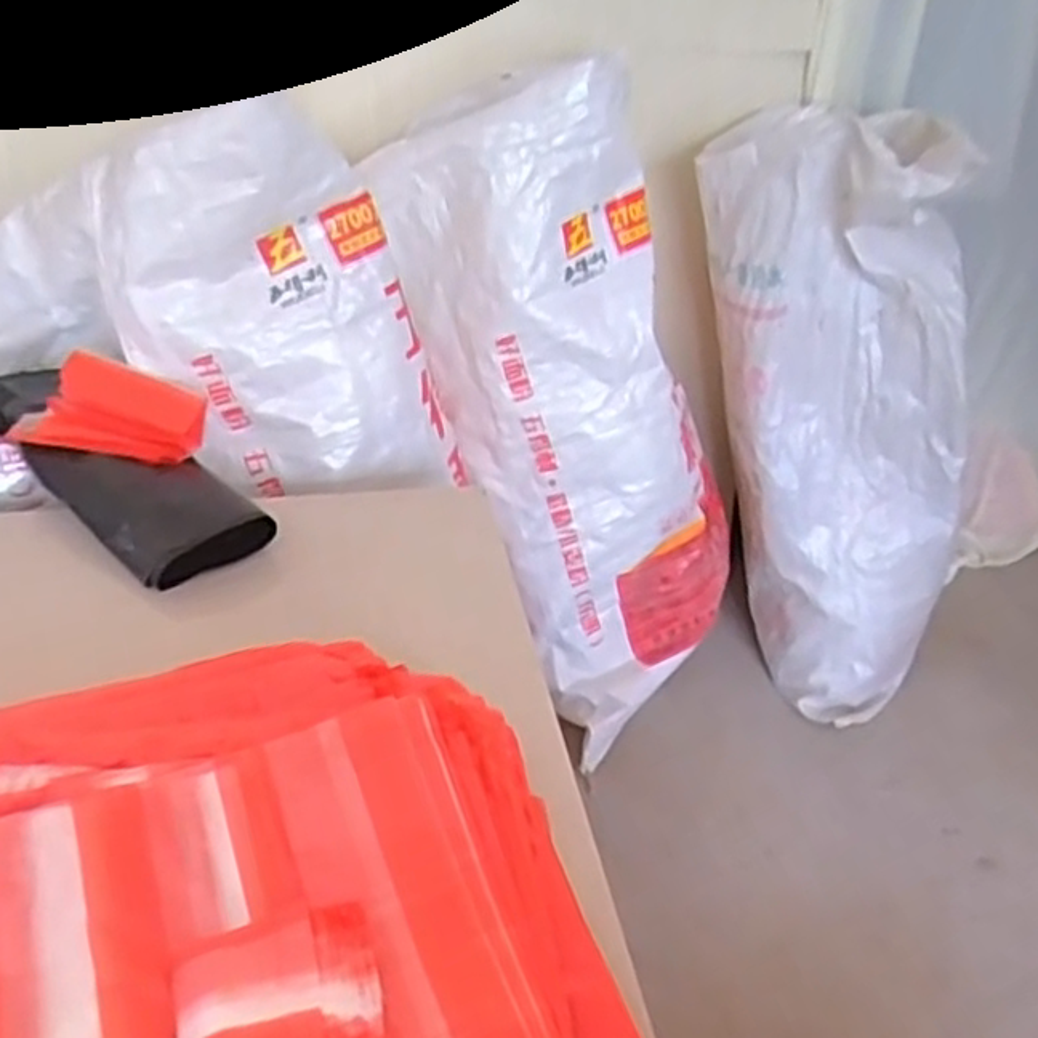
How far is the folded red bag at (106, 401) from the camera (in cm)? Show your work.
Edges: (17, 420), (199, 448)
Actual span ≈ 15.1 cm
Span in the image = √((199 − 17)² + (448 − 420)²) = 184 px
Focal length ≈ 1010 px
Distance from the camera = focal length × actual span / span in the image = 1010 × 15.1 / 184 = 82.9 cm
